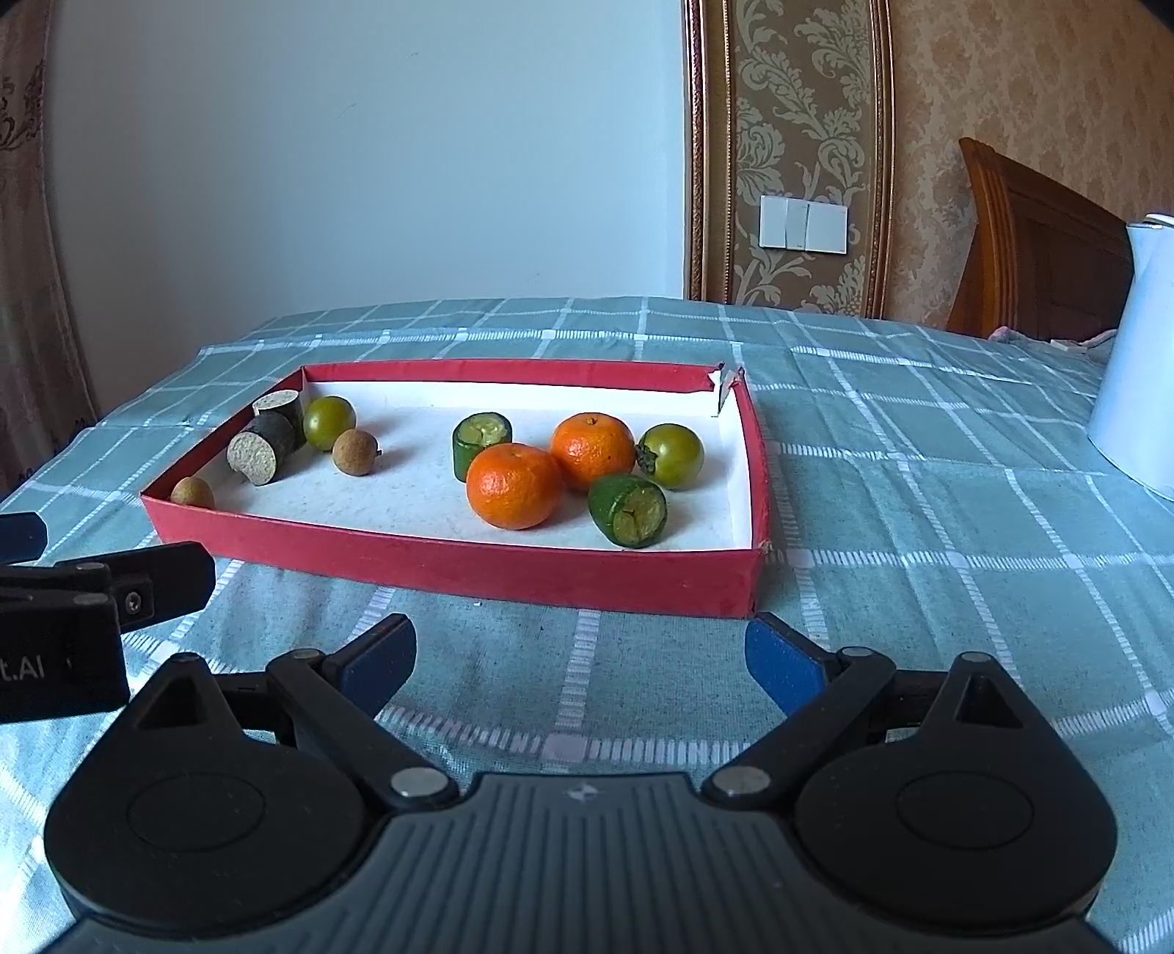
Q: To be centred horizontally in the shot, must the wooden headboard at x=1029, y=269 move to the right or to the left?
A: left
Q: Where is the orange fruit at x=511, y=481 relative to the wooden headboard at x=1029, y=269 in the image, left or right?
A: left
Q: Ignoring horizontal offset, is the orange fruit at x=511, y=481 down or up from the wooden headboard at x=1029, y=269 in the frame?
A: down
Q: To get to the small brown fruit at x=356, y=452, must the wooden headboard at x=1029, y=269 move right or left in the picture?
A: left
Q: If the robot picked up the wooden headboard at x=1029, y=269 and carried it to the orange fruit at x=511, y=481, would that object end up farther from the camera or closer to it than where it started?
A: closer
